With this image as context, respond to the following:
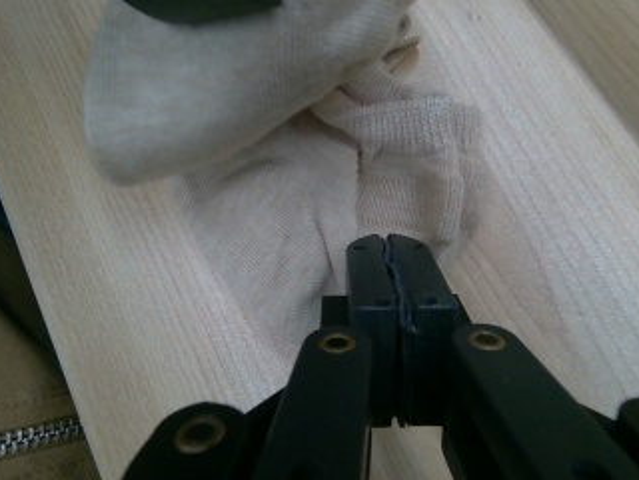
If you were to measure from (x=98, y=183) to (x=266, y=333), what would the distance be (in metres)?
0.070

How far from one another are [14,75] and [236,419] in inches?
5.97

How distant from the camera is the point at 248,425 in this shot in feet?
0.182

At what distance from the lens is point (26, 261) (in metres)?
0.134

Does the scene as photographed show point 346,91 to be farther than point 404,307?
Yes

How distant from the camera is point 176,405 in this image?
0.386ft

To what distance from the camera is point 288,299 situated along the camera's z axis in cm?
11.5

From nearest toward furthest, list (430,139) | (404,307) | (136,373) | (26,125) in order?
(404,307)
(430,139)
(136,373)
(26,125)

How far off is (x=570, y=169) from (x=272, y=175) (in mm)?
80

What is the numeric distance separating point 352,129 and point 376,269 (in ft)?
0.137

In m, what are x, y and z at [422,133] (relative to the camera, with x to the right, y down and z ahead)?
(0.024, -0.025, 0.101)

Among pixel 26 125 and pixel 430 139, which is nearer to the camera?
pixel 430 139

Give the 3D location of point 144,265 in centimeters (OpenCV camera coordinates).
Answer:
(-5.0, 0.7, 12.8)

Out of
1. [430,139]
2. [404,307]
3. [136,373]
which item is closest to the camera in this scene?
[404,307]

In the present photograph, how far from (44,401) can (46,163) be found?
76 mm

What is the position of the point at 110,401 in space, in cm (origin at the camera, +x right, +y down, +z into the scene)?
(-5.6, 4.4, 12.1)

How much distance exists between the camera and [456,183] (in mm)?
100

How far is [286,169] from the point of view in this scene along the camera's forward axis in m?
0.114

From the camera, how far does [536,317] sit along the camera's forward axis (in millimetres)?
107

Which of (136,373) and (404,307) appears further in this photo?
(136,373)

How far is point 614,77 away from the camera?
11.6cm

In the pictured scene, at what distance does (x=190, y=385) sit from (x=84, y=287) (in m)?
0.043

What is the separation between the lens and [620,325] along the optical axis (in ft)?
0.338
